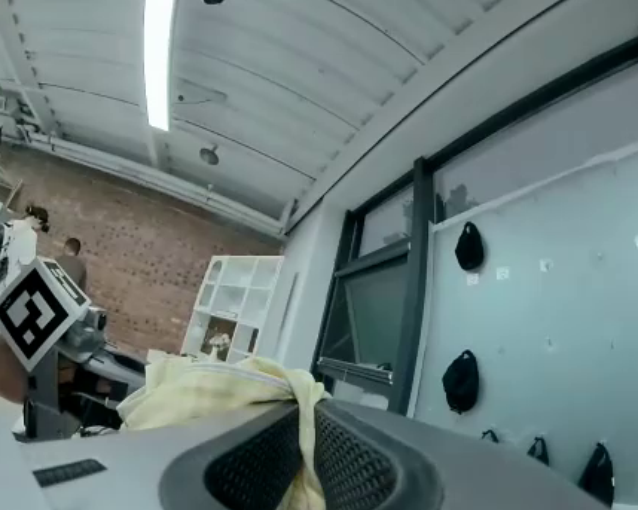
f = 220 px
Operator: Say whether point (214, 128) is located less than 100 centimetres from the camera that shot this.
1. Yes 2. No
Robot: 2
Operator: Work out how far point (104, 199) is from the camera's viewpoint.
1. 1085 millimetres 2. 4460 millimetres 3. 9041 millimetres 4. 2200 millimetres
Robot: 4
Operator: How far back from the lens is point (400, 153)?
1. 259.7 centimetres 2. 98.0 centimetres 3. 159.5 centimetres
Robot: 3
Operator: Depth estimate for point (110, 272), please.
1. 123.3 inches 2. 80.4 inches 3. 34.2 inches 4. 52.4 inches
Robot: 2
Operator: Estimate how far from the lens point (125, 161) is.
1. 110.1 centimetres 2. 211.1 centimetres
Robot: 2
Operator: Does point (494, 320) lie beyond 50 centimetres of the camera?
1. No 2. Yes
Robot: 2
